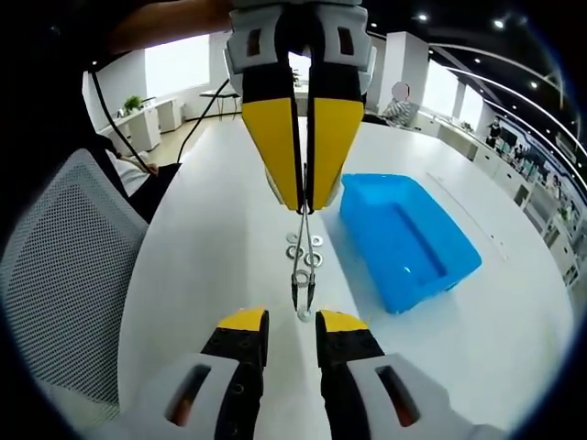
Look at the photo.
the spot at pixel (321, 166) camera depth - 0.073 m
measured distance the spot at pixel (136, 246) to the spot at pixel (240, 198) - 0.168 m
depth reading for the spot at pixel (149, 252) - 0.185 m
lens-to-spot at pixel (136, 246) distance - 0.196 m
viewer distance to the spot at pixel (240, 198) - 0.269 m
